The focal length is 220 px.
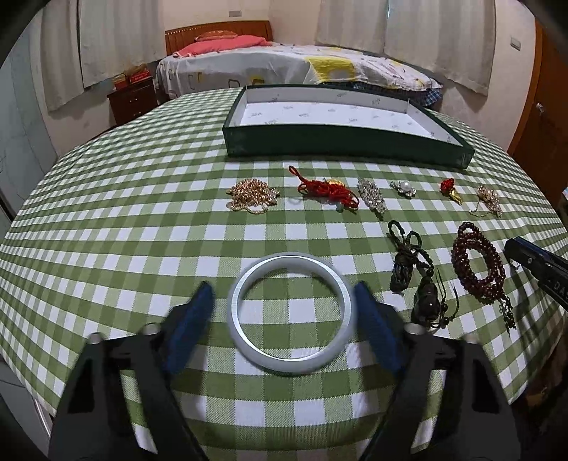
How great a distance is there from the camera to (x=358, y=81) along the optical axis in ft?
2.06

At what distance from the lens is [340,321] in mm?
111

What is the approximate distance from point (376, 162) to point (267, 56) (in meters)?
0.64

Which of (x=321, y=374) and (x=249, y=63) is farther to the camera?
(x=249, y=63)

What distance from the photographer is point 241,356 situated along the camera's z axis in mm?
97

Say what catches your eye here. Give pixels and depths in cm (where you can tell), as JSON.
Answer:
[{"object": "made bed", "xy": [298, 64], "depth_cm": 51.0}, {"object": "green-checked tablecloth", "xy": [141, 220], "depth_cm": 16.0}, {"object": "wooden headboard", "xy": [253, 28]}, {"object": "dark nightstand", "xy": [131, 101], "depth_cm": 137.0}]

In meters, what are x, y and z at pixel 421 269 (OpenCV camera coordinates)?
(0.097, 0.029, 0.131)

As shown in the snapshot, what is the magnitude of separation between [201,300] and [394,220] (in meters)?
0.15

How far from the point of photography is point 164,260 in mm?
135

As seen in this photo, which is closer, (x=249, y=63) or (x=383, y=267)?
(x=383, y=267)

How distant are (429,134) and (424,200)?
214 millimetres

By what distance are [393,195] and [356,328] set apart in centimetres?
12.9

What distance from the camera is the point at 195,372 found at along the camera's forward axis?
8.9cm

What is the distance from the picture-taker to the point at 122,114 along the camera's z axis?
1.39m

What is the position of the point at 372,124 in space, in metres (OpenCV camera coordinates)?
(0.137, -0.162, 0.294)

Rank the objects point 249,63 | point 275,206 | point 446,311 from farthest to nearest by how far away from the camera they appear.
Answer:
point 249,63 → point 275,206 → point 446,311

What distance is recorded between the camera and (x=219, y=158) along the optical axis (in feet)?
0.72

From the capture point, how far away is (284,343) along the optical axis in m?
0.10
